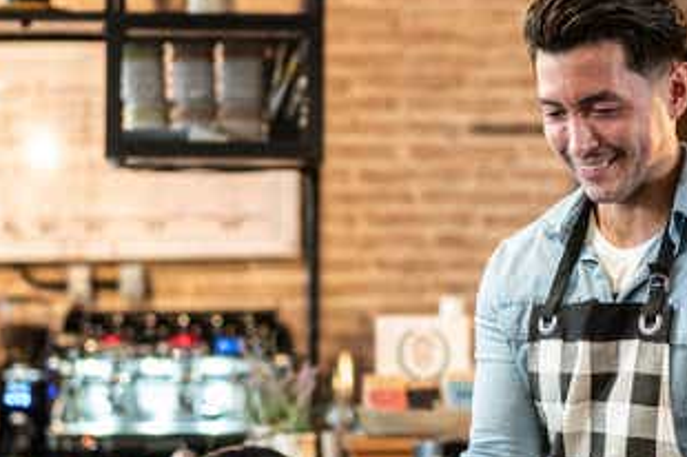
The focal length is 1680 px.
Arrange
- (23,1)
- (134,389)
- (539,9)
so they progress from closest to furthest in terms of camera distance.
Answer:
(539,9) < (23,1) < (134,389)

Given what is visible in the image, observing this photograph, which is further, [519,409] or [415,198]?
[415,198]

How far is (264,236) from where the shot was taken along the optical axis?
23.3 feet

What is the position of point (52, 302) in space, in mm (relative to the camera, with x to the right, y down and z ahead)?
(-1239, 317, 7173)

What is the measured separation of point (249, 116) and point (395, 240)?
5.63 feet

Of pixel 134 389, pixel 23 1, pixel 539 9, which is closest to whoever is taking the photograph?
pixel 539 9

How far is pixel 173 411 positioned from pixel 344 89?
61.7 inches

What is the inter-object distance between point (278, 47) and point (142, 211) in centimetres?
172

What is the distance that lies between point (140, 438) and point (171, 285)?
0.80 metres

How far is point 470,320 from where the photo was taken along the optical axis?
6.73m

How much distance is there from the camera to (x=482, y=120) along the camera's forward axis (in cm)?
711

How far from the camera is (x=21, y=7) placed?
16.9 ft

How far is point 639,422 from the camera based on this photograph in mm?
2161

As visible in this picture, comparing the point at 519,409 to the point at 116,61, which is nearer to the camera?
the point at 519,409

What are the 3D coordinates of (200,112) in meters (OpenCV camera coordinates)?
(-0.47, -0.38, 5.51)

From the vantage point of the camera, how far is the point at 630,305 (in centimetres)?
221

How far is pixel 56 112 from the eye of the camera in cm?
716

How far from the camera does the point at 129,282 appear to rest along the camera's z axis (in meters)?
7.05

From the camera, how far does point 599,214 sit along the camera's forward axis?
233 centimetres

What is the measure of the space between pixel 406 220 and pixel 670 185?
4877 millimetres

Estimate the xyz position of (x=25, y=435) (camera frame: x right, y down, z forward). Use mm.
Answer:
(-1259, 821, 6660)

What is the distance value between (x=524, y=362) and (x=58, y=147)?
506 centimetres

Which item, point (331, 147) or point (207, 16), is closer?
point (207, 16)
